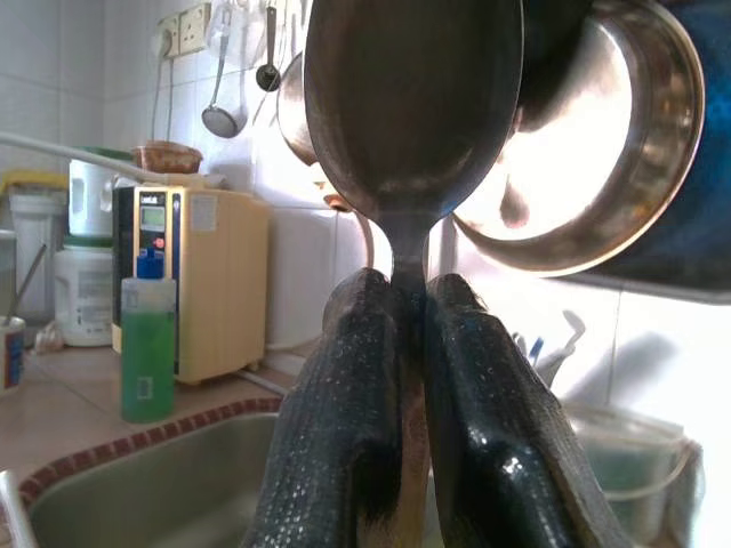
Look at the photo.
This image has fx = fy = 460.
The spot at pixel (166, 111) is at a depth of 946 millimeters.
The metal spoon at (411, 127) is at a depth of 112 millimeters.
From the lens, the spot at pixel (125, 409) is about 553 millimeters away.
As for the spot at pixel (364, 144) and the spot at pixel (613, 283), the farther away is the spot at pixel (613, 283).
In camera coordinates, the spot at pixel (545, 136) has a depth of 424 millimeters.
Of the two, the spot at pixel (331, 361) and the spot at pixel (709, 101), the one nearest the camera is the spot at pixel (331, 361).
